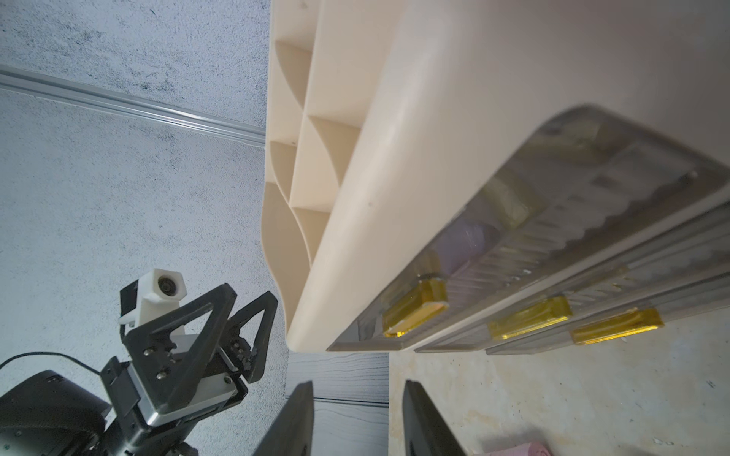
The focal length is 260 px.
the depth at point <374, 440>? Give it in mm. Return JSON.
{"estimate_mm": 565}
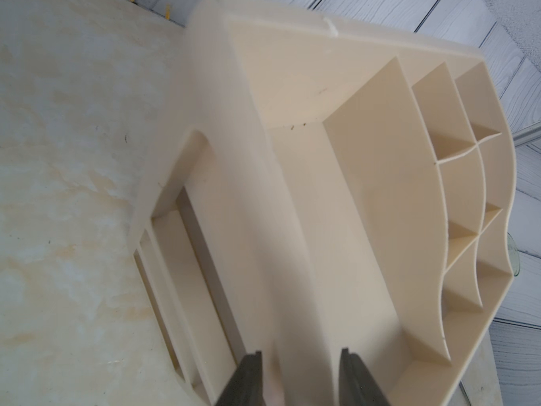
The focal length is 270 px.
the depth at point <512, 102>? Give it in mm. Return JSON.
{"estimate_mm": 556}
